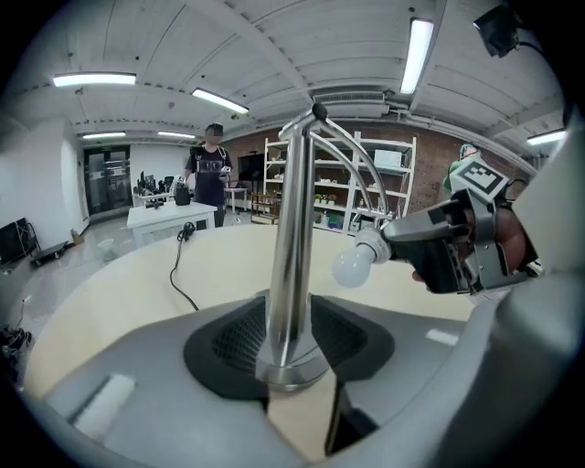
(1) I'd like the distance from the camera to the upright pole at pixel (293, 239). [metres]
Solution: 0.10
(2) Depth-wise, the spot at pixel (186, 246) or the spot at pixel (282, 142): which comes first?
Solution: spot at pixel (186, 246)
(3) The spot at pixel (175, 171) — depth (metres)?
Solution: 4.38
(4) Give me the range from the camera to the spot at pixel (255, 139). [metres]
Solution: 3.84
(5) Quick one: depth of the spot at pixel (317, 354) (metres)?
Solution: 0.13
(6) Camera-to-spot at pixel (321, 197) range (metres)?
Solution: 2.95
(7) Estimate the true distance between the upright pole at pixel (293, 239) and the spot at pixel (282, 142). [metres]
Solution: 3.35
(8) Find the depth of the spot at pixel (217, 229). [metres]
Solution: 0.58
